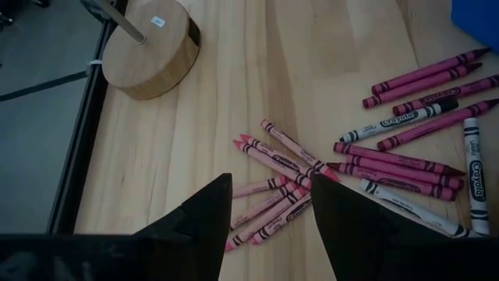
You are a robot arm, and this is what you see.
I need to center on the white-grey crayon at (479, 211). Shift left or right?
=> Right
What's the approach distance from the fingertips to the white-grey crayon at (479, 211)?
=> ~4.6 centimetres
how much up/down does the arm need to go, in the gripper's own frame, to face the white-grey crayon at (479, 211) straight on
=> Down: 4.6 centimetres
